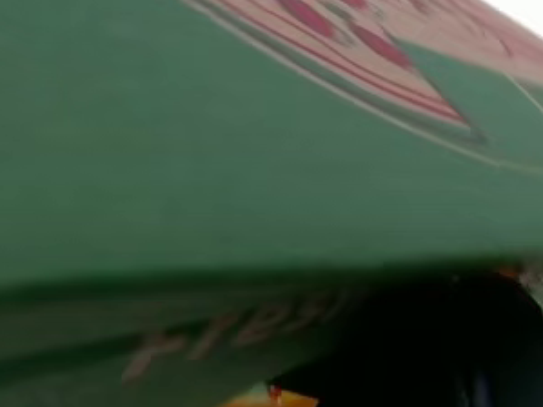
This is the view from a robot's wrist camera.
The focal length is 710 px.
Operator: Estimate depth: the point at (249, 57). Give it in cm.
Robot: 7.6cm
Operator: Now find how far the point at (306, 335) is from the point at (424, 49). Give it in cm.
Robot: 6.4cm
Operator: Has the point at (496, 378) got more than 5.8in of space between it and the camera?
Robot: no
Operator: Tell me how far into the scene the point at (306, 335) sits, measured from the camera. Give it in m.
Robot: 0.071m
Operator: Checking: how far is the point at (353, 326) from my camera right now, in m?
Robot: 0.074m
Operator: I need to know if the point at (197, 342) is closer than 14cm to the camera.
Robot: yes
